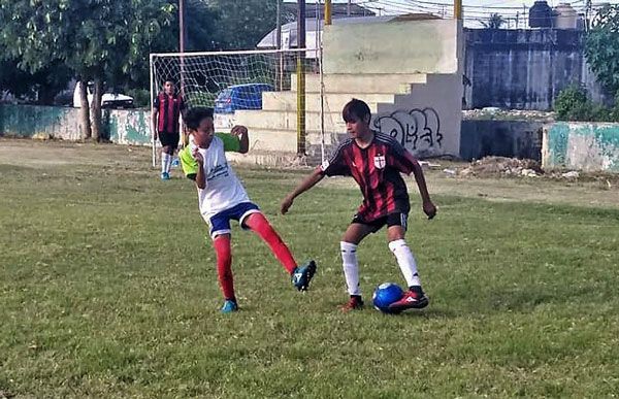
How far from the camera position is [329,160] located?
26.1 ft

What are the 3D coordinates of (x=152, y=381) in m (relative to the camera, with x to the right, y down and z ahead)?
(-0.87, 1.02, 5.95)

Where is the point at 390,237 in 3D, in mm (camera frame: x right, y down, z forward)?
(584, 275, 7715)

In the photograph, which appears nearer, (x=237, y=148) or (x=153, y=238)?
(x=237, y=148)

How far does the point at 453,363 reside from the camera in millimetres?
6305

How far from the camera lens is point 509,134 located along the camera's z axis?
78.5 feet

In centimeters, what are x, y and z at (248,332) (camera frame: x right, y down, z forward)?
(-41, 88, 709)

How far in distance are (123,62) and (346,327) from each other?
2381 centimetres

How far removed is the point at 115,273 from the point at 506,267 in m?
3.44

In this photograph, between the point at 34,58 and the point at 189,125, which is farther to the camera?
the point at 34,58

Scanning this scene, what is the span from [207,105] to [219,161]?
19.2 meters

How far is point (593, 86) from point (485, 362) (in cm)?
4725

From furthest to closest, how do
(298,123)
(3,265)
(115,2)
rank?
(115,2) > (298,123) > (3,265)

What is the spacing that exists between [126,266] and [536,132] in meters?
15.3

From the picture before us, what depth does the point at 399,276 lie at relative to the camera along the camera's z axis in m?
9.20

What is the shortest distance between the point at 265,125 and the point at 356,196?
27.4 feet

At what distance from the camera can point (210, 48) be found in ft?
111

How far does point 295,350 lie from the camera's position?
6.60 meters

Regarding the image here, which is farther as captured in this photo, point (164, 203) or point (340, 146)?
point (164, 203)

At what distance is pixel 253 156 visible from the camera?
22891 mm

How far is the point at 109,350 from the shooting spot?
6582 millimetres

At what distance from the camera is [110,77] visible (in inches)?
1212

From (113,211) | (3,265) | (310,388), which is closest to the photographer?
(310,388)
